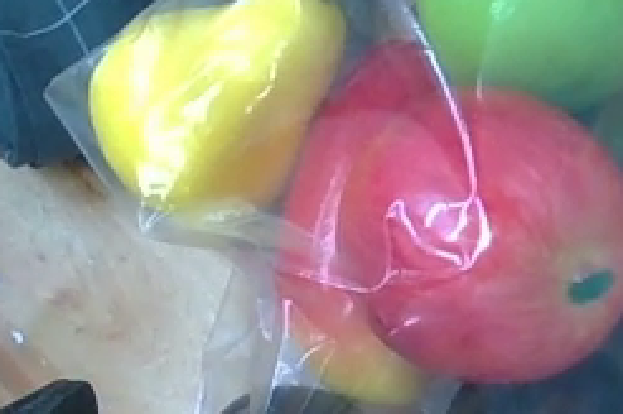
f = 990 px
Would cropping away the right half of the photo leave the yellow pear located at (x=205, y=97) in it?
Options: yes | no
yes
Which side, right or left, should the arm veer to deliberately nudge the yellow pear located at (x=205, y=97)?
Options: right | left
left
